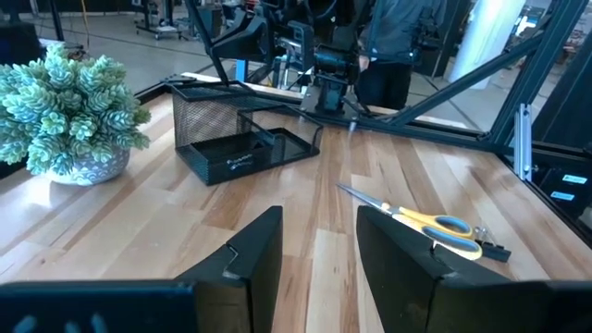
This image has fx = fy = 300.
If you stood in front of the camera looking at it, would the potted plant be on your right?
yes
To measure how far the potted plant is from the gripper, holding the tape's zero end at the potted plant, which way would the tape run as seen from the camera, left or right?
right
